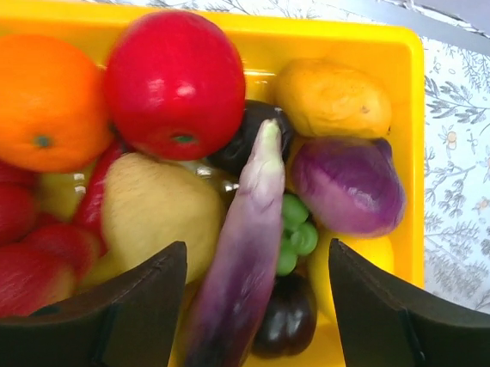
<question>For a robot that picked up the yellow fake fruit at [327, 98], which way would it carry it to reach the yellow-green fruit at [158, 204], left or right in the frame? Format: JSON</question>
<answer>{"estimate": "left"}</answer>
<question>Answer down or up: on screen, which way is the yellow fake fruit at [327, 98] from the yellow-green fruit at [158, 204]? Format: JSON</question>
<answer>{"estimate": "up"}</answer>
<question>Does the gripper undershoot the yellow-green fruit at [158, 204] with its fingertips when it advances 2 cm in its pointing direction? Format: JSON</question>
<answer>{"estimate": true}</answer>
